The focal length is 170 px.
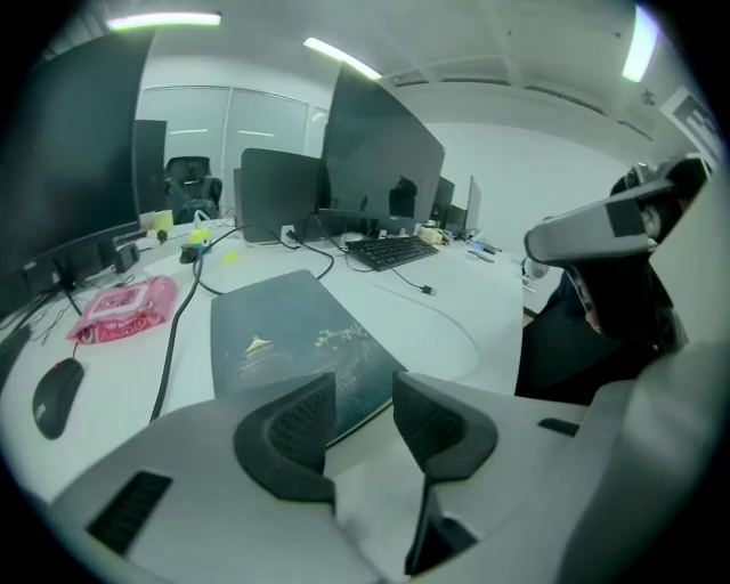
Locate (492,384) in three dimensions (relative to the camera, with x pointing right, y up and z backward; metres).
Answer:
(0.154, -0.117, -0.166)

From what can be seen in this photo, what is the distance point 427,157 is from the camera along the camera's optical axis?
0.559 meters

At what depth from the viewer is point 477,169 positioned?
83.82 inches

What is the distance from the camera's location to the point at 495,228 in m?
2.201

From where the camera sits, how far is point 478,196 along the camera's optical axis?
4.069ft

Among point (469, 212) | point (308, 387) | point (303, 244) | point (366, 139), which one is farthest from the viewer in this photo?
point (469, 212)

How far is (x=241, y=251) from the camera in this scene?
37.6 centimetres

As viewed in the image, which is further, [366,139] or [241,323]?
[366,139]

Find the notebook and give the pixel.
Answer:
[299, 342]

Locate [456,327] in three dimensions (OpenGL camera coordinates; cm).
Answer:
(15.0, -6.5, -26.1)

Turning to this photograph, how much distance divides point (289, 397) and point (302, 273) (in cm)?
20.9

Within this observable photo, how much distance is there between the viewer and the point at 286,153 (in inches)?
14.00

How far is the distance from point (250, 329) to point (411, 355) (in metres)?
0.181

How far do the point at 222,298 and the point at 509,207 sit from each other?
316.4 centimetres

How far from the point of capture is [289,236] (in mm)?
456

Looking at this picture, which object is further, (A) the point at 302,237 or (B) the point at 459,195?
(B) the point at 459,195

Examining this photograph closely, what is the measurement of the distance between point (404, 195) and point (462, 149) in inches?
115.07

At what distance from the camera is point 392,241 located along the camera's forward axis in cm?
58.8
